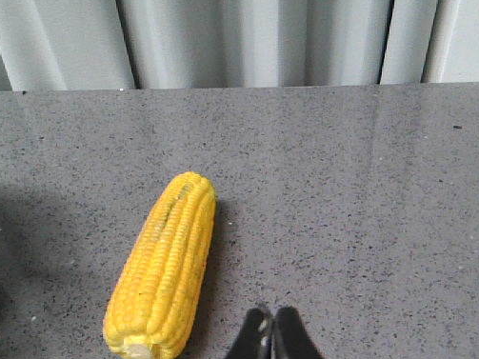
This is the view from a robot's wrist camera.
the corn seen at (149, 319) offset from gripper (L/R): Left by 0.07 meters.
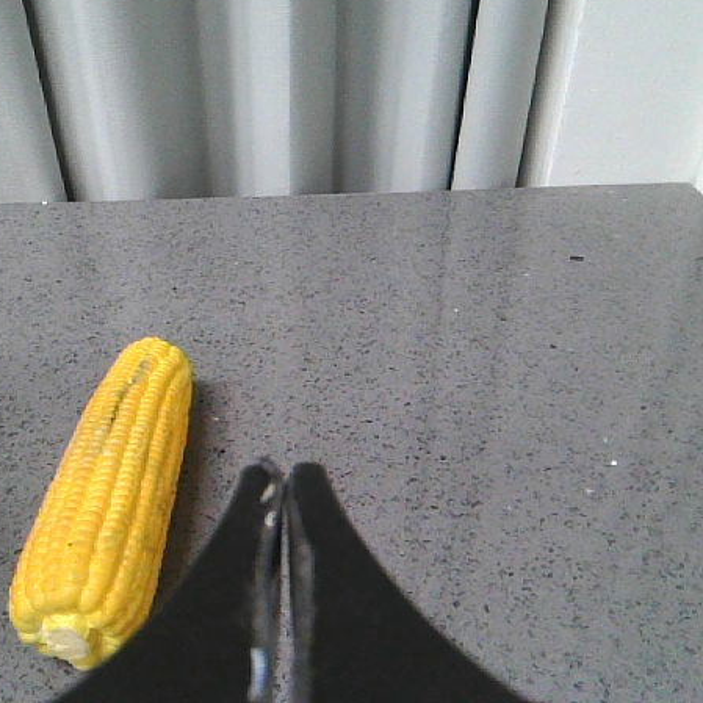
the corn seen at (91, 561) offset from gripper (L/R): Left by 0.06 meters.
